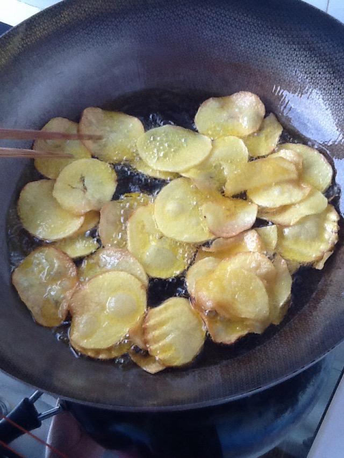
Operator: i need the depth for the pale yellow potato slice seen at (46, 284)
Use cm.
Robot: 53.6 cm.
Operator: What does the pale yellow potato slice seen at (46, 284) measure across? Use cm.
Robot: 4.9 cm.
